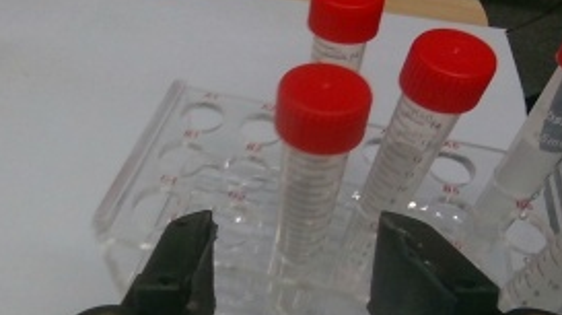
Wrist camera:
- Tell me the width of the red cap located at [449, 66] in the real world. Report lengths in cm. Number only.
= 1.9
